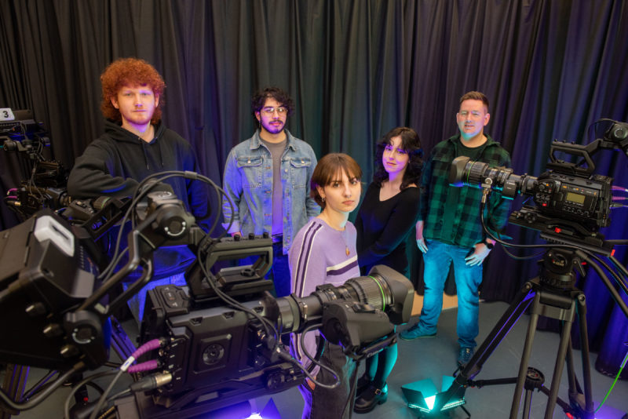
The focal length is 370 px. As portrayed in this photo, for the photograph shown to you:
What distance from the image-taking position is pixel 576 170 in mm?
1568

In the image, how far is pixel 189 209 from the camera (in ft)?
7.38

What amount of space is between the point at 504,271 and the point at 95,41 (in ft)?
11.9

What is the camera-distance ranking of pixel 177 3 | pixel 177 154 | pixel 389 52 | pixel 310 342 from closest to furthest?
1. pixel 310 342
2. pixel 177 154
3. pixel 177 3
4. pixel 389 52

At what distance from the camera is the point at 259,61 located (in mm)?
2832

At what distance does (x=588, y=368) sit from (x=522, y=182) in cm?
82

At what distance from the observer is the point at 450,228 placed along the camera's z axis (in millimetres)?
2490

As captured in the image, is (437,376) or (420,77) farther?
(420,77)

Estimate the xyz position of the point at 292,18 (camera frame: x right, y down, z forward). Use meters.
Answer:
(-0.17, -1.48, 2.91)

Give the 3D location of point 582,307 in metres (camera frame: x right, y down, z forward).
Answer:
(1.07, 0.39, 1.49)

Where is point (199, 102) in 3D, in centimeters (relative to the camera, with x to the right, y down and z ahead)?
(-85, -79, 278)

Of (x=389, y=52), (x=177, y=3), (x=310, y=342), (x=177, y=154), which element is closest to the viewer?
(x=310, y=342)

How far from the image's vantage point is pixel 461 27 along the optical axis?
312 cm

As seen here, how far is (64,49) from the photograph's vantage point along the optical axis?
8.05 ft

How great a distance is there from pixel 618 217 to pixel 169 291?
2928 millimetres

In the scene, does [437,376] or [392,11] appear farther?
[392,11]

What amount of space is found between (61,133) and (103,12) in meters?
0.86

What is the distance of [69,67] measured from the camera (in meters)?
2.50

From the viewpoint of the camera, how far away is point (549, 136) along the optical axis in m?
2.95

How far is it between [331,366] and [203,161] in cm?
209

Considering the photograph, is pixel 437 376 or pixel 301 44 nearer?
pixel 437 376

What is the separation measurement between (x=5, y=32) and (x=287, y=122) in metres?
1.91

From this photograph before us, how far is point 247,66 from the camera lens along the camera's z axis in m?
2.86
